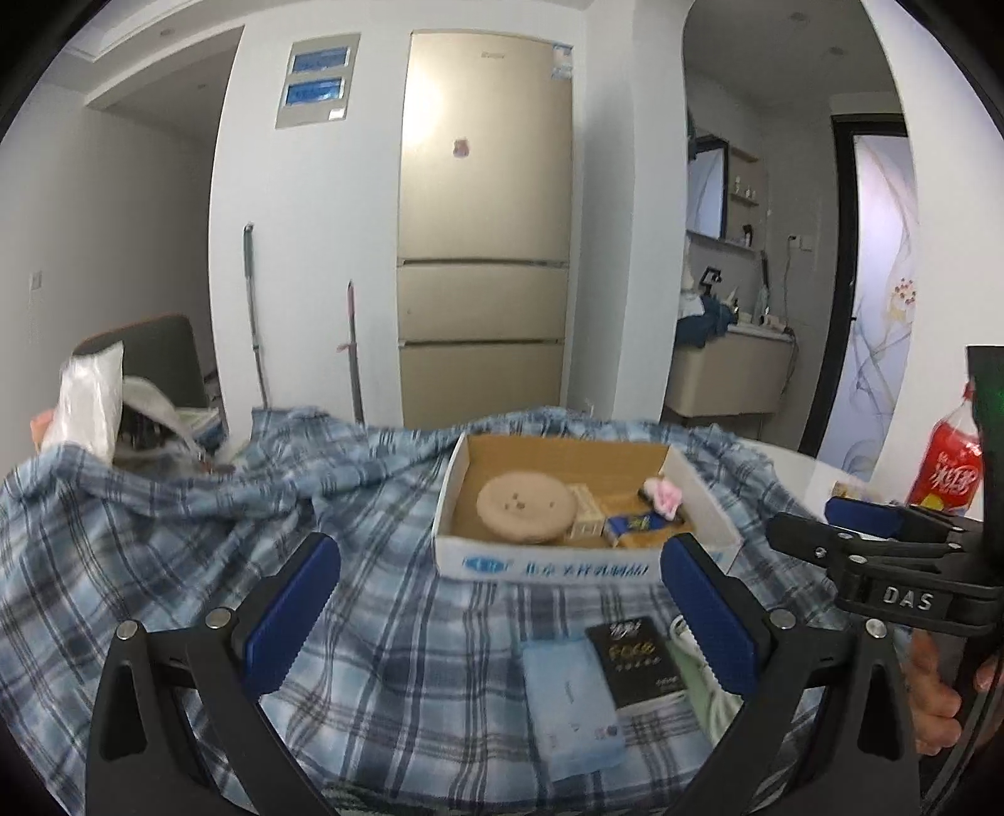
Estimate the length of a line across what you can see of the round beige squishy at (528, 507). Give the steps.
Physical span: about 8.0 cm
Opposite edges: (476, 507), (575, 507)
Span in pixels = 575 - 476 = 99 px
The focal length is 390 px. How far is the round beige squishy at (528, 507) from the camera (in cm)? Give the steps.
Distance from the camera = focal length * physical span / span in pixels = 390 * 8.0 / 99 = 31.5 cm
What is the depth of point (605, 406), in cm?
150.7
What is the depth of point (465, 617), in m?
0.238
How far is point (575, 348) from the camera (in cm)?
175.2
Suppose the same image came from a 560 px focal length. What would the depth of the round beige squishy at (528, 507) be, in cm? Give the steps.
Distance from the camera = focal length * physical span / span in pixels = 560 * 8.0 / 99 = 45.3 cm
